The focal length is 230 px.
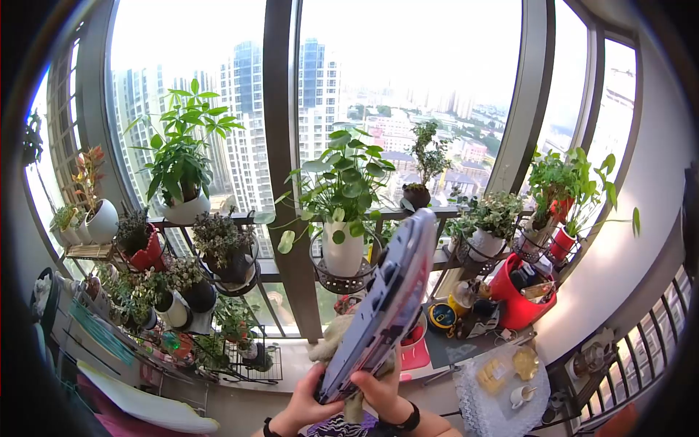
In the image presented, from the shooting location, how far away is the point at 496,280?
3.442 ft

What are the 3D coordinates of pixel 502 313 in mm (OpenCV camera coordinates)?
(765, 492, 930)

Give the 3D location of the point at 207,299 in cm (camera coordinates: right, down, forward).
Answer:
(-55.9, 29.6, 65.9)

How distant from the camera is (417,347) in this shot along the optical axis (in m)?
0.96

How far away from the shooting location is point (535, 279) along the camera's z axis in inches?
32.75

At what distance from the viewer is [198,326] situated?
1.965 feet

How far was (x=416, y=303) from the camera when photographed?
189 mm

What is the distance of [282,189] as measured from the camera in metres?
0.61

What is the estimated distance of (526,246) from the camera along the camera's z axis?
801 millimetres

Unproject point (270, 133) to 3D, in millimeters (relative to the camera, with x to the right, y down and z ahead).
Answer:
(-226, -224, 519)

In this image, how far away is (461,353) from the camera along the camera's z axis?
162.9 cm

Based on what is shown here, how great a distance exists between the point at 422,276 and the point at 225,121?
64.0cm

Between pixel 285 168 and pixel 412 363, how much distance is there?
41.80 inches

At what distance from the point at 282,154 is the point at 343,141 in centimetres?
23.3

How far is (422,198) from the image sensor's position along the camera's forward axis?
28.15 inches

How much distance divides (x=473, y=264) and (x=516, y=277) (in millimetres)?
350
